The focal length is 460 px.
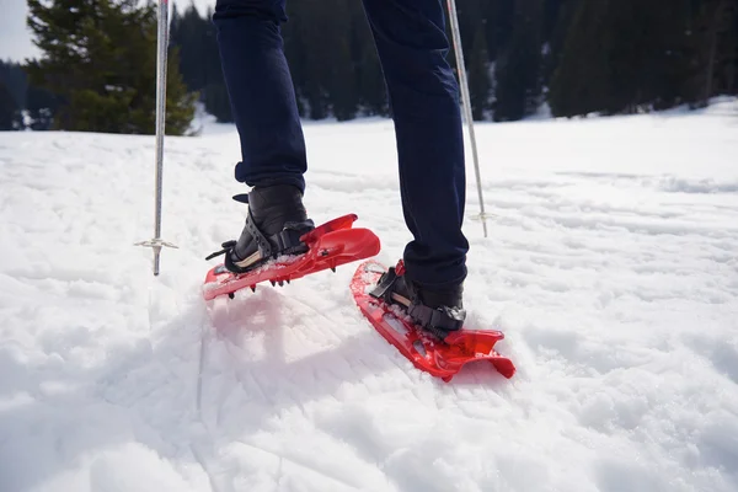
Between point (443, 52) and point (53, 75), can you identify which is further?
point (53, 75)

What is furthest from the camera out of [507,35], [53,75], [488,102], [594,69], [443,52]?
[507,35]

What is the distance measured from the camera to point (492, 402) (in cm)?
107

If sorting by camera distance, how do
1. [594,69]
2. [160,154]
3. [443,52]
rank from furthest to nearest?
[594,69], [160,154], [443,52]

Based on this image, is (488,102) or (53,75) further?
(488,102)

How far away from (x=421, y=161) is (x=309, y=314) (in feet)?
2.03

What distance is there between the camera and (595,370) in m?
1.17

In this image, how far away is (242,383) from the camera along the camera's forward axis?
1.10 meters

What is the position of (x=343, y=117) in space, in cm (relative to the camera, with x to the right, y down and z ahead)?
(-221, -1127, 4059)

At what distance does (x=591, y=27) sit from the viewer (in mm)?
29031

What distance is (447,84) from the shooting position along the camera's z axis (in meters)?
1.17

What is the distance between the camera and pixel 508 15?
45500mm

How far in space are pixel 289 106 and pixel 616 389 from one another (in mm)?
1129

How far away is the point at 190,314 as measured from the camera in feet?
4.58

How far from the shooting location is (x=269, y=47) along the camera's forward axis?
1350mm

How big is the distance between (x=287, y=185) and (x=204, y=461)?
30.2 inches

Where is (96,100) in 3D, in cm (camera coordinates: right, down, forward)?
(-971, -519, 1650)

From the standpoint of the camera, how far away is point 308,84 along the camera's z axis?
4062cm

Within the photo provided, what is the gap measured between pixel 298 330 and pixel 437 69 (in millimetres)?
818

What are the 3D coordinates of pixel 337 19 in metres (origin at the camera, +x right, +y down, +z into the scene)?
(-2.74, -19.83, 40.47)

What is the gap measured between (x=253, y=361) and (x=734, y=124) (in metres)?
10.6

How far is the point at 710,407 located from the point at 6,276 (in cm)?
191

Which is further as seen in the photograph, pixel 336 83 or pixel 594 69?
pixel 336 83
